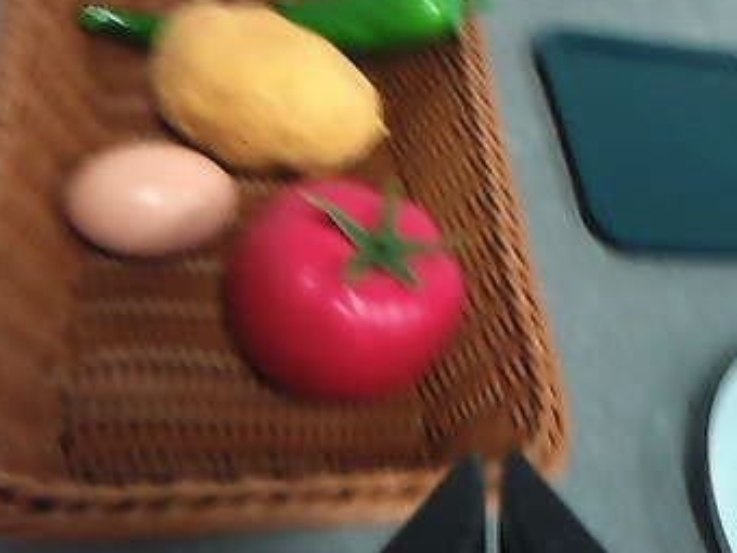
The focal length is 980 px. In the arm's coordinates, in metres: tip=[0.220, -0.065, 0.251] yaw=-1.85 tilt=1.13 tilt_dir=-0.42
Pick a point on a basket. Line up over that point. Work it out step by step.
Basket: at (24, 441)
Where the gripper would land: below the picture
Offset right in the picture ≈ -0.098 m
Offset up in the picture ≈ 0.108 m
Picture right, in the arm's axes = (cos(yaw), sin(yaw)) = (cos(-1.85), sin(-1.85)) = (-0.276, -0.961)
Picture up, in the arm's axes = (-sin(yaw), cos(yaw)) = (0.961, -0.276)
Move = offset right × picture right + offset up × picture up = -0.098 × (-0.276, -0.961) + 0.108 × (0.961, -0.276) = (0.131, 0.064) m
Target = tip + move = (0.220, -0.065) + (0.131, 0.064) = (0.351, -0.001) m
Length of the move = √(0.131² + 0.064²) = 0.146 m
Already lined up (within 0.02 m)? 0.146 ≥ 0.02, so no
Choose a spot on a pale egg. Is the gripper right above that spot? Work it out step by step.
Pale egg: at (146, 200)
Where the gripper would land: below the picture
Offset right in the picture ≈ -0.082 m
Offset up in the picture ≈ 0.195 m
Picture right, in the arm's axes = (cos(yaw), sin(yaw)) = (cos(-1.85), sin(-1.85)) = (-0.276, -0.961)
Picture up, in the arm's axes = (-sin(yaw), cos(yaw)) = (0.961, -0.276)
Move = offset right × picture right + offset up × picture up = -0.082 × (-0.276, -0.961) + 0.195 × (0.961, -0.276) = (0.210, 0.025) m
Target = tip + move = (0.220, -0.065) + (0.210, 0.025) = (0.430, -0.040) m
Length of the move = √(0.210² + 0.025²) = 0.211 m
Lined up (within 0.02 m)? 0.211 ≥ 0.02, so no
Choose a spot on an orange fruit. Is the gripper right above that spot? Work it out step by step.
Orange fruit: at (265, 85)
Where the gripper would land: below the picture
Offset right in the picture ≈ -0.049 m
Offset up in the picture ≈ 0.247 m
Picture right, in the arm's axes = (cos(yaw), sin(yaw)) = (cos(-1.85), sin(-1.85)) = (-0.276, -0.961)
Picture up, in the arm's axes = (-sin(yaw), cos(yaw)) = (0.961, -0.276)
Move = offset right × picture right + offset up × picture up = -0.049 × (-0.276, -0.961) + 0.247 × (0.961, -0.276) = (0.251, -0.021) m
Target = tip + move = (0.220, -0.065) + (0.251, -0.021) = (0.471, -0.086) m
Length of the move = √(0.251² + (-0.021)²) = 0.252 m
Lined up (within 0.02 m)? 0.252 ≥ 0.02, so no
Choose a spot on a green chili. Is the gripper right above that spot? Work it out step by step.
Green chili: at (373, 9)
Where the gripper would land: below the picture
Offset right in the picture ≈ -0.011 m
Offset up in the picture ≈ 0.315 m
Picture right, in the arm's axes = (cos(yaw), sin(yaw)) = (cos(-1.85), sin(-1.85)) = (-0.276, -0.961)
Picture up, in the arm's axes = (-sin(yaw), cos(yaw)) = (0.961, -0.276)
Move = offset right × picture right + offset up × picture up = -0.011 × (-0.276, -0.961) + 0.315 × (0.961, -0.276) = (0.306, -0.076) m
Target = tip + move = (0.220, -0.065) + (0.306, -0.076) = (0.526, -0.141) m
Length of the move = √(0.306² + (-0.076)²) = 0.315 m
Lined up (within 0.02 m)? 0.315 ≥ 0.02, so no
